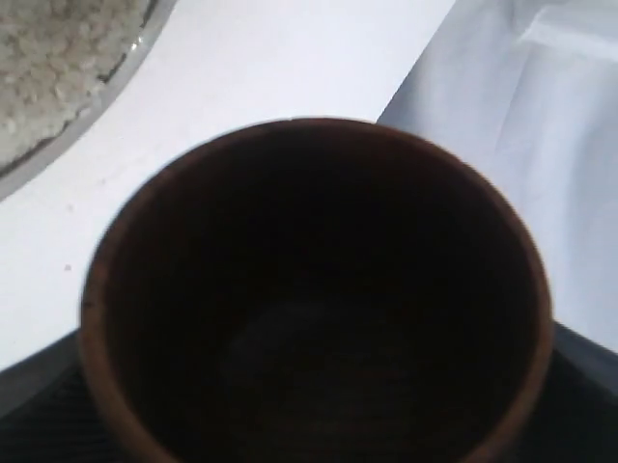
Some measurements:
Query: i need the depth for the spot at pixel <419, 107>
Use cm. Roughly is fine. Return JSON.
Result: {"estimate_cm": 63}
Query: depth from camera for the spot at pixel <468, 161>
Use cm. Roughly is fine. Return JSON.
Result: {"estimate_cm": 61}
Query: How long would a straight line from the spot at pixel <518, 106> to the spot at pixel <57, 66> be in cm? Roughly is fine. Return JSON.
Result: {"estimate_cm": 60}
